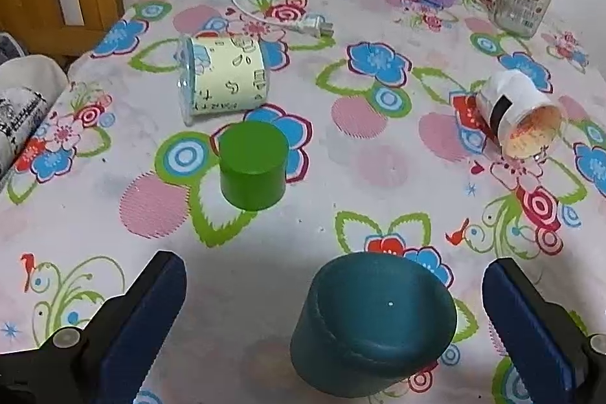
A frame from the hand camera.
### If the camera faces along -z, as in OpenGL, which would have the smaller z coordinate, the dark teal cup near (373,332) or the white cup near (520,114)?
The white cup

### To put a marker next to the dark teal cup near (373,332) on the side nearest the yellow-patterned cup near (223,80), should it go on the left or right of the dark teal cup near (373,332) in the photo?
Left

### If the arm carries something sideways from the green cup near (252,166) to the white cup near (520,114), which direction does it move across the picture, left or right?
Right

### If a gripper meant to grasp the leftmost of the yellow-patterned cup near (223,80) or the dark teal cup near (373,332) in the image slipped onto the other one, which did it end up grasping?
The dark teal cup

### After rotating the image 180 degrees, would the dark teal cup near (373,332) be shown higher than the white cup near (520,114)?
Yes

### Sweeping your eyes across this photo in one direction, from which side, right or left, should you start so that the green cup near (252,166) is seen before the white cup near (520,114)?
Left

